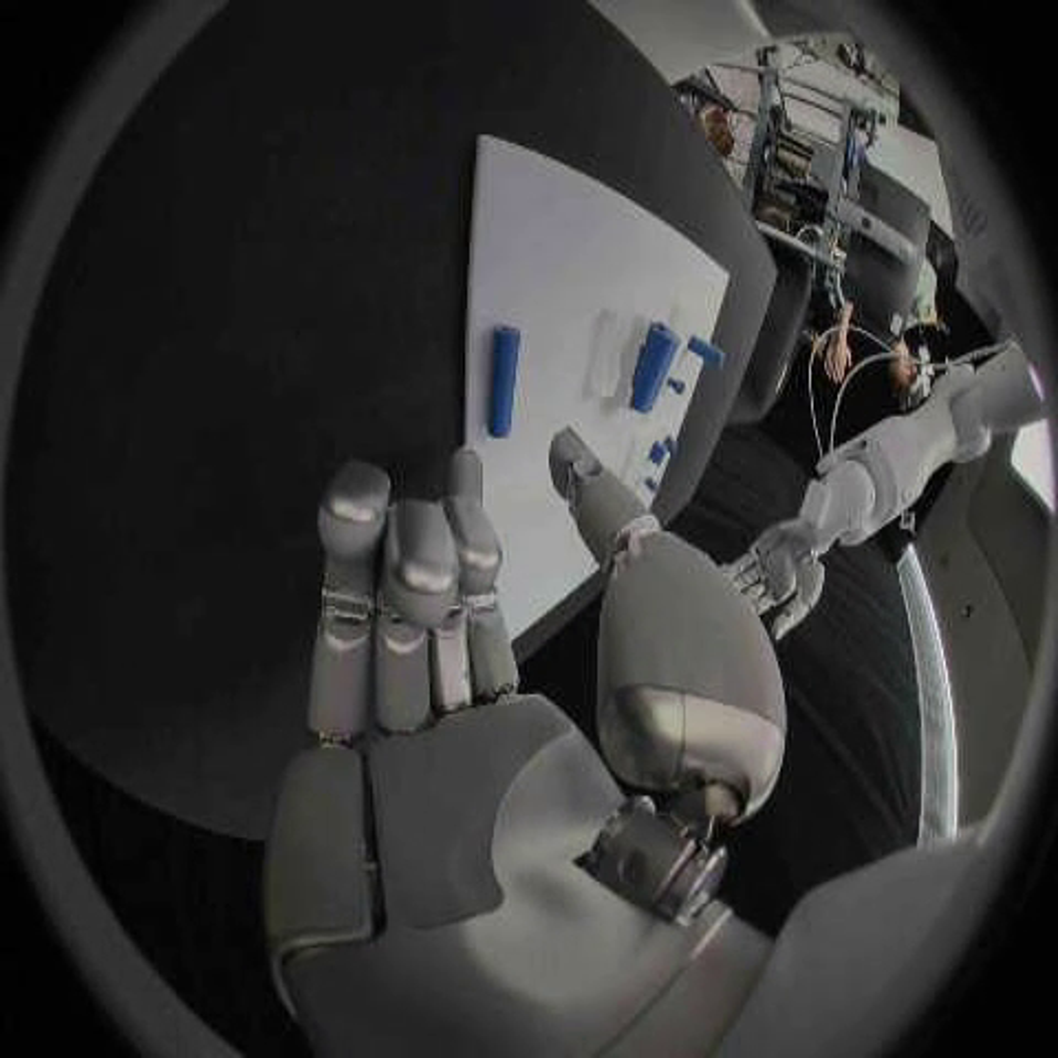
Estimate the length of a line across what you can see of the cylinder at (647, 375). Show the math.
Physical size ≈ 6.0 cm
Opposite edges: (635, 408), (667, 328)
Size in pixels = √((667 - 635)² + (408 - 328)²) = 86 px
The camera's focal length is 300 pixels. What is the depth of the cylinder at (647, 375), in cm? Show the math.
Distance from the camera = focal length × physical size / size in pixels = 300 × 6.0 / 86 = 20.9 cm
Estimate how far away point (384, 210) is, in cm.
8.5
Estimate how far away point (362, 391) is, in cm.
12.2
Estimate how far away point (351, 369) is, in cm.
11.3
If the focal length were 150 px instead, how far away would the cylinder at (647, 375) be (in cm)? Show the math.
Distance from the camera = focal length × physical size / size in pixels = 150 × 6.0 / 86 = 10.5 cm
